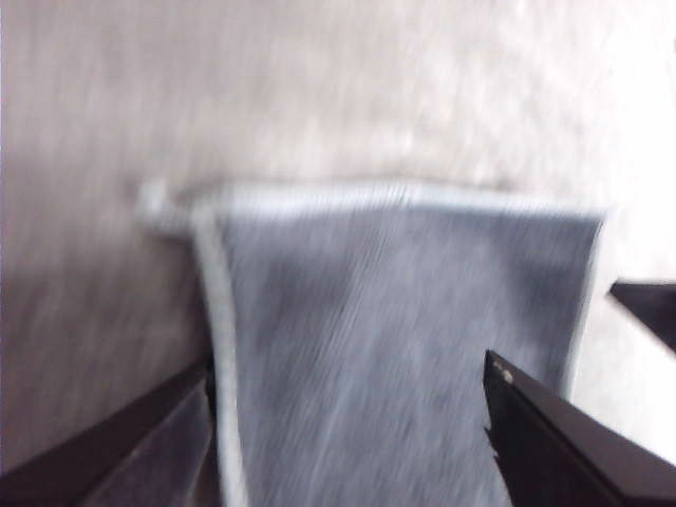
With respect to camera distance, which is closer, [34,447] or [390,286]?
[34,447]

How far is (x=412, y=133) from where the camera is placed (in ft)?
0.66

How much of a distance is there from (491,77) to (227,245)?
0.19m

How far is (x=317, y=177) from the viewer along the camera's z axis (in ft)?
0.53

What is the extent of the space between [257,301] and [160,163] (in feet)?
0.15

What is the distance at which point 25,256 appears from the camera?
0.325 feet

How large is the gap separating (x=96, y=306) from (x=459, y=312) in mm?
156

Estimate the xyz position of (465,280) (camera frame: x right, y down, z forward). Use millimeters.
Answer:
(53, 13, 226)

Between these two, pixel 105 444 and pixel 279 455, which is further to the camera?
pixel 279 455

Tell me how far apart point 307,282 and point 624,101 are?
0.44m

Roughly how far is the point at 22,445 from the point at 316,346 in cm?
8.1

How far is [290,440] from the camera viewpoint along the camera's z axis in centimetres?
14.6

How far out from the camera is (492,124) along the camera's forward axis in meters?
0.26

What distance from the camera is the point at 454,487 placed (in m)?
0.21

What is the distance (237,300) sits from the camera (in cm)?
13.5

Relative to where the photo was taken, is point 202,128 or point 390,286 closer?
point 202,128

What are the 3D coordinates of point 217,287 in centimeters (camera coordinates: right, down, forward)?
(-3.7, 0.9, 13.0)

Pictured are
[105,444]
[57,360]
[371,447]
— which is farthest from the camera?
[371,447]

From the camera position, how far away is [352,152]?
6.83 inches

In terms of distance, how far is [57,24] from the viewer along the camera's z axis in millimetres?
105

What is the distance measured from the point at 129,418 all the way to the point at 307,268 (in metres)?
0.07

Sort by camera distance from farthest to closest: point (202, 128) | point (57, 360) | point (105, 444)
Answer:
point (202, 128)
point (57, 360)
point (105, 444)

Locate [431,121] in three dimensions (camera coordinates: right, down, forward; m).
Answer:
(0.035, -0.058, 0.213)
